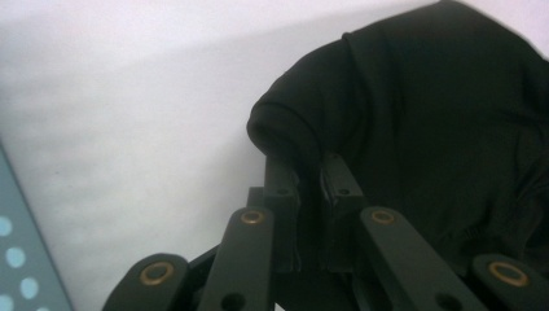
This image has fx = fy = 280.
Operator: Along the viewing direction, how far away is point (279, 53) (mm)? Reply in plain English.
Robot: Point (279, 53) has a depth from the camera of 170mm.
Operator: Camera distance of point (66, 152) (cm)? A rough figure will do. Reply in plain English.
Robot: Point (66, 152) sits 15cm from the camera.
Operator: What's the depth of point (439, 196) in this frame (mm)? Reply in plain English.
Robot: The depth of point (439, 196) is 163mm.
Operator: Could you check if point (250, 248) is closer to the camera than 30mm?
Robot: No.
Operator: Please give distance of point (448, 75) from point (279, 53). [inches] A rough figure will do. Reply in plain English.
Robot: The 3D distance between point (448, 75) and point (279, 53) comes to 4in.
